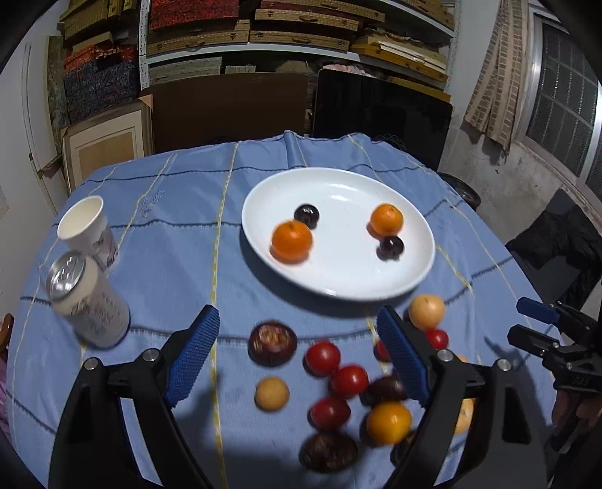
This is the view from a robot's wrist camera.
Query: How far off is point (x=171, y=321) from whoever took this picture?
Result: 203 millimetres
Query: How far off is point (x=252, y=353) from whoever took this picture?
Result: 180 millimetres
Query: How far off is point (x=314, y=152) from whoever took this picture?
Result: 498 millimetres
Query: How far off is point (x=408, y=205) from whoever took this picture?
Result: 337 millimetres
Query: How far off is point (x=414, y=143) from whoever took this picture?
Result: 1273 millimetres
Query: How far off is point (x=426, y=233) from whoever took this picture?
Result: 290 millimetres
